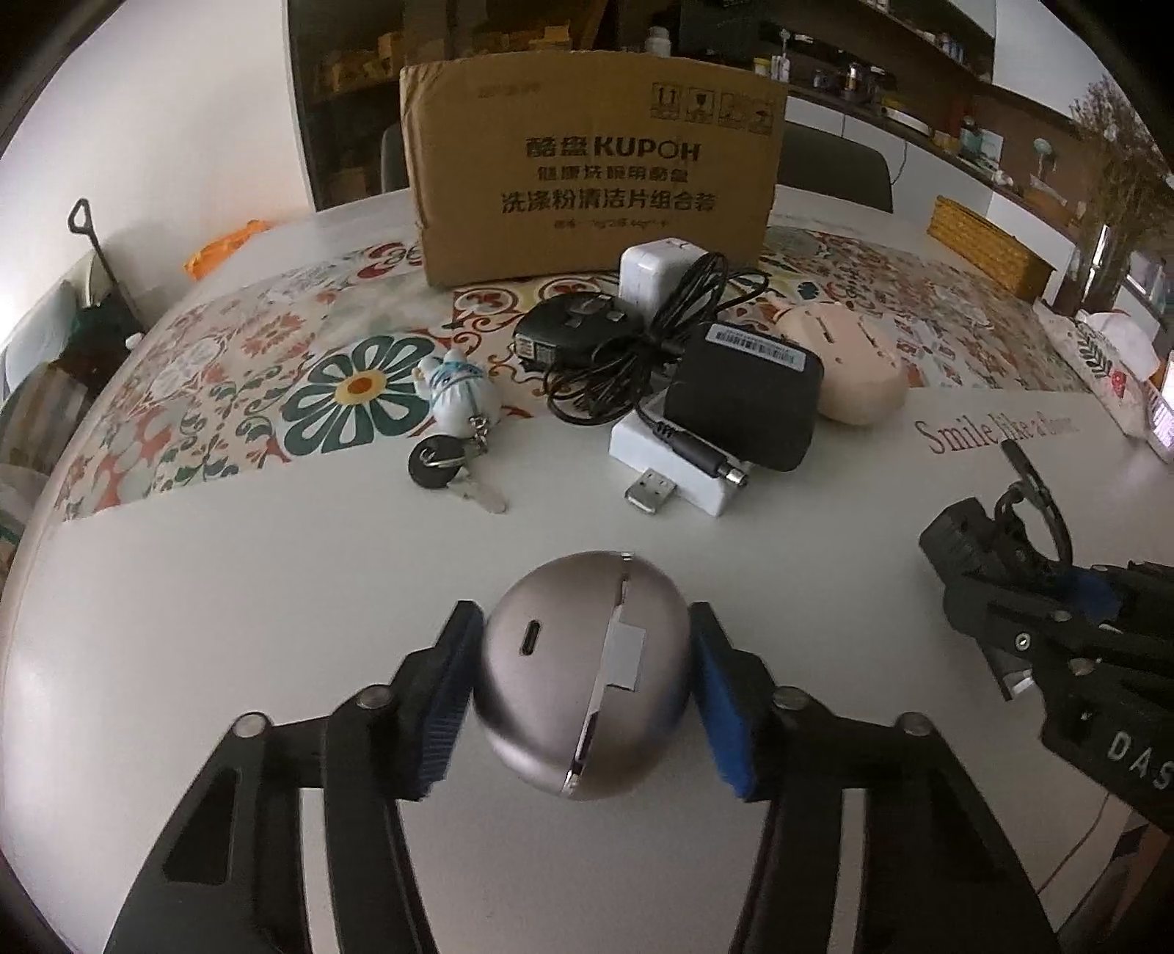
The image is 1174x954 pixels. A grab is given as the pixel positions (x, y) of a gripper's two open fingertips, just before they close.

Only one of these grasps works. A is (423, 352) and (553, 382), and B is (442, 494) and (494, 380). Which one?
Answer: B

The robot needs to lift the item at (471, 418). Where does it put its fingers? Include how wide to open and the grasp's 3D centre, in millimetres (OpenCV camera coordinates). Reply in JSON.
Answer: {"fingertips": [[394, 404], [544, 443]], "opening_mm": 72, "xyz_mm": [-47, -30, 171]}

